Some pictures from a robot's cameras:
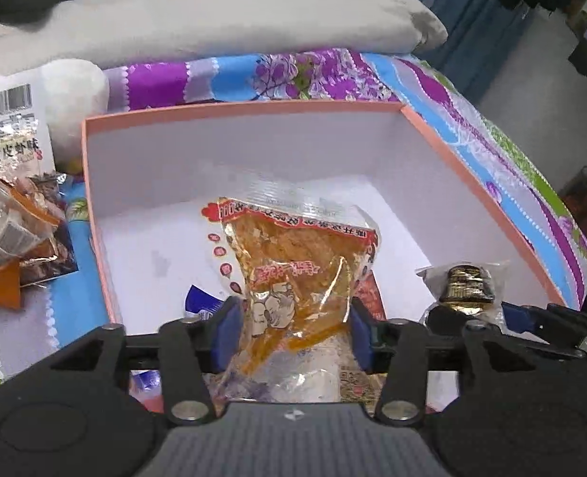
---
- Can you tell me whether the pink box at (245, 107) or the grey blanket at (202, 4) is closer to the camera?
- That would be the pink box.
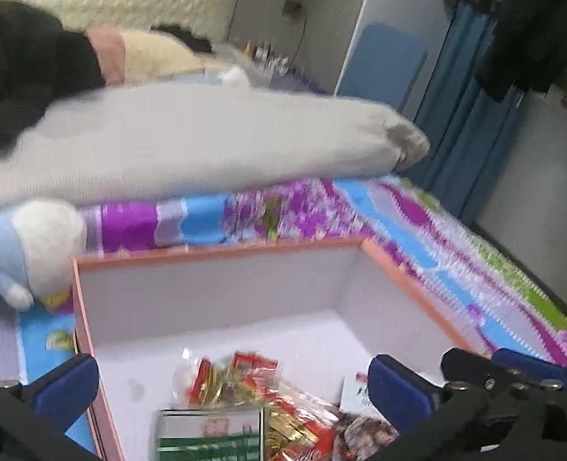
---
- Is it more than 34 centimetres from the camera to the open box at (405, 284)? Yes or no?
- yes
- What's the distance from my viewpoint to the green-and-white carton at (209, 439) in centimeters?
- About 26.9 centimetres from the camera.
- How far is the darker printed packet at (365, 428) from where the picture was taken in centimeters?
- About 33.5 centimetres from the camera.
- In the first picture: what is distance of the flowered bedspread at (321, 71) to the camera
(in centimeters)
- The depth is 54.7 centimetres.
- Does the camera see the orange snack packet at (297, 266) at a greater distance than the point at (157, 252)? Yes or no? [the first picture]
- no
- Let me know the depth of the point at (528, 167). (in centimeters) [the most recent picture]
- 211.4 centimetres.
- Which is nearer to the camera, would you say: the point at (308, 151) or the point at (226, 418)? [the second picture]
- The point at (226, 418) sits closer.
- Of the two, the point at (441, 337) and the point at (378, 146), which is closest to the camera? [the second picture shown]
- the point at (441, 337)
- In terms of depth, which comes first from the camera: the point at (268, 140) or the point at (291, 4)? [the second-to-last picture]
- The point at (268, 140), it seems.
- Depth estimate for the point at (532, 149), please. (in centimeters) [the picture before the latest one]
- About 190.5 centimetres.
